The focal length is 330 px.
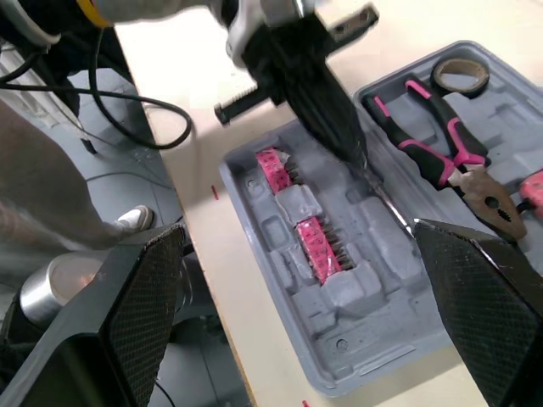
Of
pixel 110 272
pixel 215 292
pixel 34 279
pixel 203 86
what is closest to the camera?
pixel 110 272

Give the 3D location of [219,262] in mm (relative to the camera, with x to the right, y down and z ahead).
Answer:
(-43, 46, 269)

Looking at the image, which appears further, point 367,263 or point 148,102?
point 148,102

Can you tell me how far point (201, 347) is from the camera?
2.714 ft

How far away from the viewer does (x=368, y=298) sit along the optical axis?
21.0 cm

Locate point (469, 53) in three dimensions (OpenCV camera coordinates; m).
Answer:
(0.173, -0.132, 0.284)

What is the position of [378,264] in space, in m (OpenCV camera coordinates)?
(0.072, 0.040, 0.222)

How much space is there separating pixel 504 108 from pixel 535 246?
11.7cm

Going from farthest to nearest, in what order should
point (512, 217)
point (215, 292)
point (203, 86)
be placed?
point (203, 86) > point (215, 292) > point (512, 217)

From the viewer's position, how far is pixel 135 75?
1.385ft

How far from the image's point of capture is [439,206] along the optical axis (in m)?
0.23

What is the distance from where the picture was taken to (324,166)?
10.79 inches

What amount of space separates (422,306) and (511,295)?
157 millimetres

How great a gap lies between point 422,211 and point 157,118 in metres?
0.29

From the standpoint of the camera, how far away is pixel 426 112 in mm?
273

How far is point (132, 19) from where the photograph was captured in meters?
0.24

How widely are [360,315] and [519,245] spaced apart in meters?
0.11

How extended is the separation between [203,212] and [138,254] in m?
0.23

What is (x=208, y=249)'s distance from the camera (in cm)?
27.8

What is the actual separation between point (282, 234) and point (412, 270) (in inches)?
3.70

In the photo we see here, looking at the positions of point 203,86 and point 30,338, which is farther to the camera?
point 203,86

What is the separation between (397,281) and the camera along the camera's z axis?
0.703 feet

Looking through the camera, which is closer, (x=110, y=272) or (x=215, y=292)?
(x=110, y=272)
